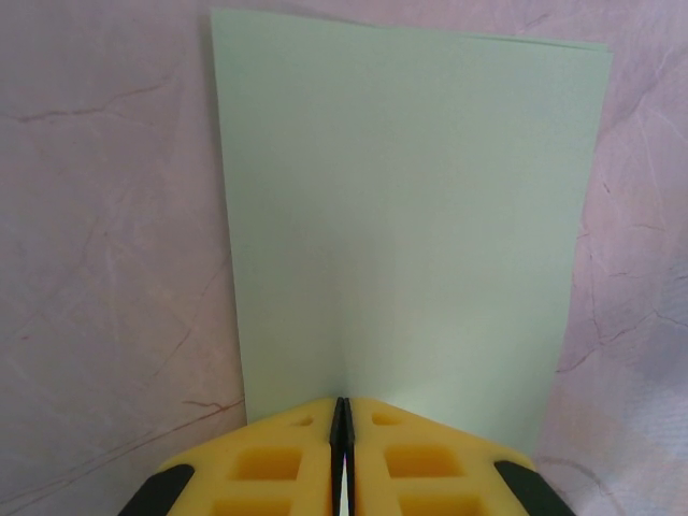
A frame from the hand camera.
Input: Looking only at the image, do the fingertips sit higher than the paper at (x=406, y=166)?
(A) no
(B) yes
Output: A
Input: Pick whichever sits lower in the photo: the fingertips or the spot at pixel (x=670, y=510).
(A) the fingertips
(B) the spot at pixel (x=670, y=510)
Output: B
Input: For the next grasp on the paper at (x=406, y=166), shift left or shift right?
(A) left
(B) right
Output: B
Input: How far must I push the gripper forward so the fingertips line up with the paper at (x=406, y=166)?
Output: 1.3cm
